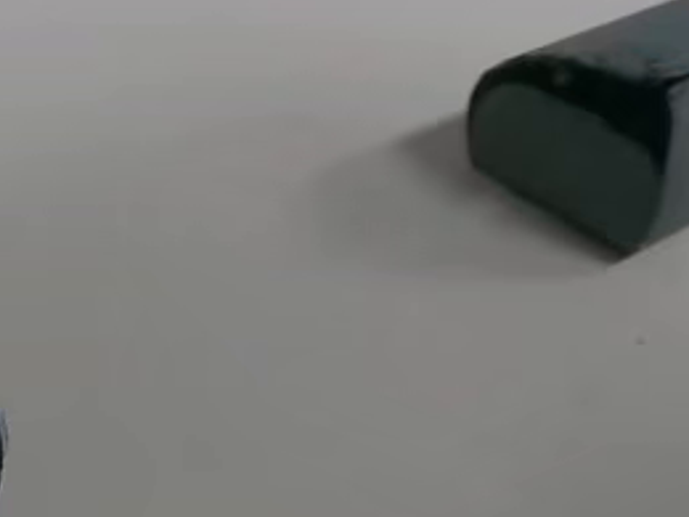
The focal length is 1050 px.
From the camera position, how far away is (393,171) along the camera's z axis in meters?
0.274

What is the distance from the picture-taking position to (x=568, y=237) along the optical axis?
0.862ft

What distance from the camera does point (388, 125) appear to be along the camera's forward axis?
0.291m

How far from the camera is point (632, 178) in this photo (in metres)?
0.250

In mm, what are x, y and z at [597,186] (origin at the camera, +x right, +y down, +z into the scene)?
(60, -17, 257)

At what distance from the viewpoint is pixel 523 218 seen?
26.6 centimetres

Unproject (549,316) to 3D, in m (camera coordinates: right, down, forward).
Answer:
(0.045, 0.013, 0.236)

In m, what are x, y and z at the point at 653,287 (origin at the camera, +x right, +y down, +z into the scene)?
(0.072, 0.007, 0.251)

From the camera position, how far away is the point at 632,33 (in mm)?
276

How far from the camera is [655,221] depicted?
252 millimetres

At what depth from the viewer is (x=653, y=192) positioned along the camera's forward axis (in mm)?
248

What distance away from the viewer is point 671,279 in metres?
0.255
